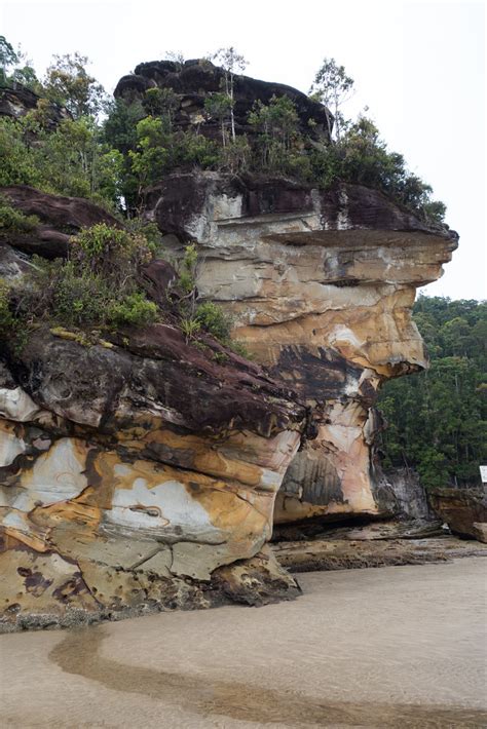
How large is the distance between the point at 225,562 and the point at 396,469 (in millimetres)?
26279

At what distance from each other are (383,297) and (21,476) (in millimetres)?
14268

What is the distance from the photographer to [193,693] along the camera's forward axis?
4.97 meters

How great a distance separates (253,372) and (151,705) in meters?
7.59

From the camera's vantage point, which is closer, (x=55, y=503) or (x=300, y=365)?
(x=55, y=503)

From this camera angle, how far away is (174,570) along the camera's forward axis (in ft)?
31.1

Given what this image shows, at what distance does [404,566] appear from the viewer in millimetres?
14453

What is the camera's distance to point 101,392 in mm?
9133

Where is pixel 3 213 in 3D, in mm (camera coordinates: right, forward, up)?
(-4704, 10312, 2971)

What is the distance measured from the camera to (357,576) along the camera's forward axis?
1277 centimetres

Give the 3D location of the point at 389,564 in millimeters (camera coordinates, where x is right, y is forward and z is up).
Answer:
(4123, 14812, -5628)

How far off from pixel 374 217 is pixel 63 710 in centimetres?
1650

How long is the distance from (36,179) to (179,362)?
675cm

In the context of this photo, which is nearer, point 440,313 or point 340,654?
point 340,654

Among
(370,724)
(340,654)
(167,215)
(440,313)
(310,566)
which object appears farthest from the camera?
(440,313)

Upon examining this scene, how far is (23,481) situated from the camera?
29.5ft

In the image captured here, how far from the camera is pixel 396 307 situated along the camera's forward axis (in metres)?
19.7

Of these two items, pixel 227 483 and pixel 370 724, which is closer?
pixel 370 724

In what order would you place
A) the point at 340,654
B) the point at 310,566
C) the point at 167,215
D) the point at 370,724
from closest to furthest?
the point at 370,724 < the point at 340,654 < the point at 310,566 < the point at 167,215

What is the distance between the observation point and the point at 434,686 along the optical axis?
470 centimetres

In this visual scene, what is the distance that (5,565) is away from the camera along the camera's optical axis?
8391 mm

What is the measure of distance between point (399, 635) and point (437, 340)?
44435mm

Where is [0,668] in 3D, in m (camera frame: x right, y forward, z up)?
(-2.78, 6.02, -3.49)
